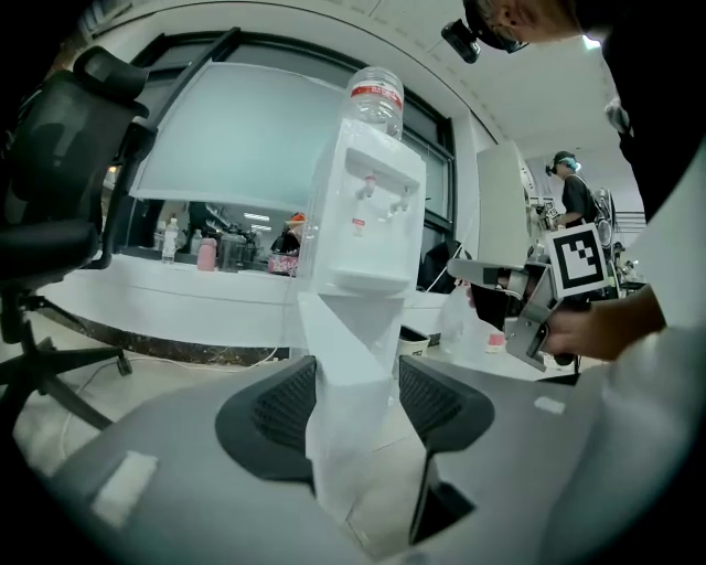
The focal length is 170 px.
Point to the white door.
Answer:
[353,441]

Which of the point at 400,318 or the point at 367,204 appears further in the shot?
the point at 400,318

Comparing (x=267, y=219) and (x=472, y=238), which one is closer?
(x=267, y=219)

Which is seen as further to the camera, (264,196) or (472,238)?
(472,238)

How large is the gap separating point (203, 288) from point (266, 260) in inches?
17.31

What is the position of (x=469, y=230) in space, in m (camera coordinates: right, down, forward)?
(1.002, -0.445, 1.275)

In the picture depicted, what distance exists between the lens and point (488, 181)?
114.1cm

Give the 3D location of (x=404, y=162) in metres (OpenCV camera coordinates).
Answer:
(0.135, -0.329, 0.400)

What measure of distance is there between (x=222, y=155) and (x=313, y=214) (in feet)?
3.055

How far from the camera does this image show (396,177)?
0.411 m

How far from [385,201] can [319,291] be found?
30.0 cm

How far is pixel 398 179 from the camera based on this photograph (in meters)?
0.418

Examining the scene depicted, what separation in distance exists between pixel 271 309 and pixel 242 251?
1.069 feet

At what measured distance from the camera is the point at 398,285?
41.9 centimetres

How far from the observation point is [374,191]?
1.338 ft

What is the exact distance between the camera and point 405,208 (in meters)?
0.407

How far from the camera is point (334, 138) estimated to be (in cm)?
33.8

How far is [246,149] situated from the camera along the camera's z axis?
28.99 inches
